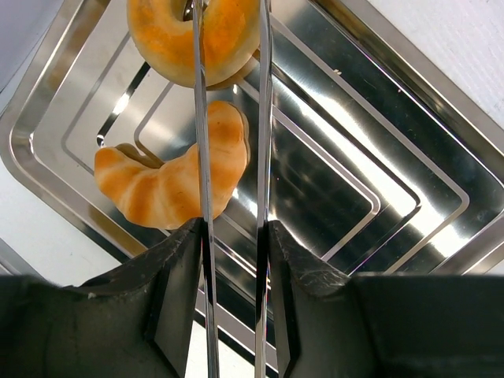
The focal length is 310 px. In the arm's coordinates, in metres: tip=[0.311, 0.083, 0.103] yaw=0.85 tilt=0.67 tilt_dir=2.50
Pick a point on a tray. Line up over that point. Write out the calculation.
Tray: pixel (370, 196)
Where the gripper would land: (248, 187)
Offset right in the image ≈ 0.090 m
Offset up in the image ≈ -0.004 m
Image right, in the arm's axes = (cos(yaw), sin(yaw)) = (cos(0.85), sin(0.85)) = (0.660, 0.751)
Image up, in the arm's axes = (-sin(yaw), cos(yaw)) = (-0.751, 0.660)
Move = offset right · image right + offset up · image up = 0.090 · (0.660, 0.751) + (-0.004) · (-0.751, 0.660) = (0.062, 0.065) m
New position = tip + move = (0.311, 0.083) + (0.062, 0.065) = (0.373, 0.148) m
Length of the move = √(0.062² + 0.065²) = 0.090 m
Lined up to begin with (within 0.02 m)? 0.090 ≥ 0.02, so no
